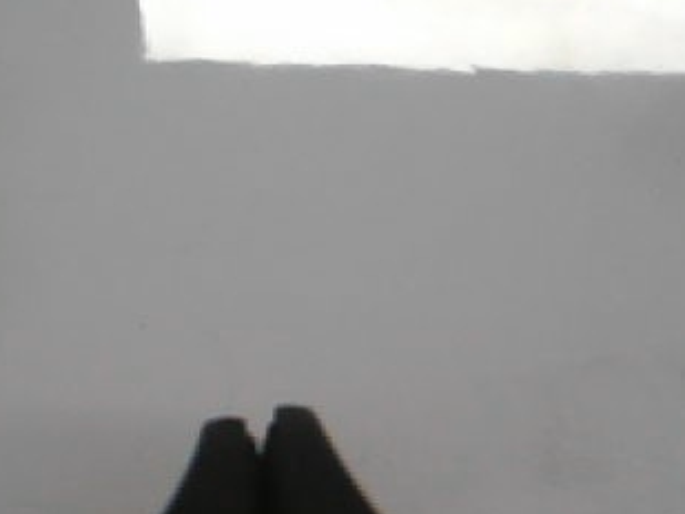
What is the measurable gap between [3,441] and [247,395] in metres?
0.056

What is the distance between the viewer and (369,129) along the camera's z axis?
0.877 ft

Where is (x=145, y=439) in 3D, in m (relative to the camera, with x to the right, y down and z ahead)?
(-0.045, 0.042, 0.247)

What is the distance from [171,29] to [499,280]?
0.103m

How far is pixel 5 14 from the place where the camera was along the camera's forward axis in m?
0.273

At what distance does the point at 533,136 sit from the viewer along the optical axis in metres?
0.268

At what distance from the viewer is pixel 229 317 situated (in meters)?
0.254

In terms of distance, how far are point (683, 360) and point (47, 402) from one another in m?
0.146

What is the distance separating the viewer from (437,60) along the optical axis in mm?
273

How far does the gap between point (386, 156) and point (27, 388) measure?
102mm

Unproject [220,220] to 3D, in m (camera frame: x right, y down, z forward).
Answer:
(-0.029, -0.009, 0.260)

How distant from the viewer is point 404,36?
0.900 ft

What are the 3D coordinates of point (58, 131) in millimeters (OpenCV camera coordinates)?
(-71, -31, 265)

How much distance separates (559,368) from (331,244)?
2.34 inches

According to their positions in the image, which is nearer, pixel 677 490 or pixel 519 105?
pixel 677 490

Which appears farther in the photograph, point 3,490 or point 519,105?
point 519,105

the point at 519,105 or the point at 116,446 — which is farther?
the point at 519,105

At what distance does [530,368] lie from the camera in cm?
25.3

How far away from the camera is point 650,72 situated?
0.899 ft

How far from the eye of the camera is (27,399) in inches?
9.76

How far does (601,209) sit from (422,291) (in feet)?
0.156
